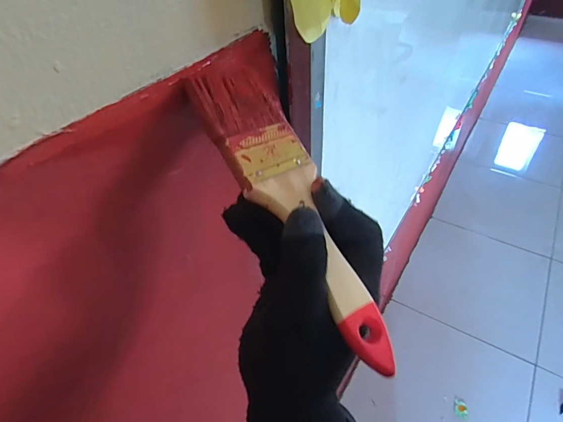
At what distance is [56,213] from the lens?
7.05 inches

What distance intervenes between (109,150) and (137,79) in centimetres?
3.9

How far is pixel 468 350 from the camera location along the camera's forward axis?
1.353m

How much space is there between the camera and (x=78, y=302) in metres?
0.206

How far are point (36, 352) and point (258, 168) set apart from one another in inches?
5.90

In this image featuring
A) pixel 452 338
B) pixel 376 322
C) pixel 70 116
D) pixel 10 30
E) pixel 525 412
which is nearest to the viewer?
pixel 10 30

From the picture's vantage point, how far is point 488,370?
1.298m

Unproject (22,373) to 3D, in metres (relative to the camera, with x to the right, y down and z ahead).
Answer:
(-0.132, 0.083, 0.194)

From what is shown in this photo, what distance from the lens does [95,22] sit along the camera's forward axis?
0.536 feet

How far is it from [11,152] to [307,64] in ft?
0.604

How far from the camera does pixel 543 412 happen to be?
118.9 centimetres

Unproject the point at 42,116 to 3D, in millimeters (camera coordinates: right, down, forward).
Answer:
(-101, -40, 160)

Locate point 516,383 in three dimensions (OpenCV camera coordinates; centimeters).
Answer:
(83.1, 60.9, 125.0)

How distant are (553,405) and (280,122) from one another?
153.2 cm

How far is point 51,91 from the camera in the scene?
0.522ft

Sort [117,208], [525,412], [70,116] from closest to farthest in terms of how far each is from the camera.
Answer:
[70,116] → [117,208] → [525,412]

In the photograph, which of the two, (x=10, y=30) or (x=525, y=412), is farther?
(x=525, y=412)

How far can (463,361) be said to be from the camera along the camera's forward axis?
1341 mm

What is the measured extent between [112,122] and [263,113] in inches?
3.19

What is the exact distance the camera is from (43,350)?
199 millimetres

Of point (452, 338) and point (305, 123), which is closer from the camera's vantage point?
point (305, 123)

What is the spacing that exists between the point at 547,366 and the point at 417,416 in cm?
53.7

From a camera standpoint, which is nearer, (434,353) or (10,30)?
(10,30)
